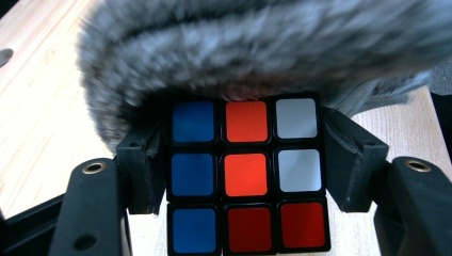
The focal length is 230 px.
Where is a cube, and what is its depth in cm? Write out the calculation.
Pixel: (245, 173)
Edges: (166, 179), (324, 172)
Apparent size = √((324 - 166)² + (179 - 172)²) = 158 px
Actual size ≈ 5.8 cm
Distance from the camera = focal length · actual size / apparent size = 230 · 5.8 / 158 = 8.4 cm
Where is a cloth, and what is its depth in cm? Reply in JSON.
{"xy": [256, 48], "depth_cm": 6.3}
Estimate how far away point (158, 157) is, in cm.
8.2
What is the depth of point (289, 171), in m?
0.085
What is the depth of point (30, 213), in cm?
6.2
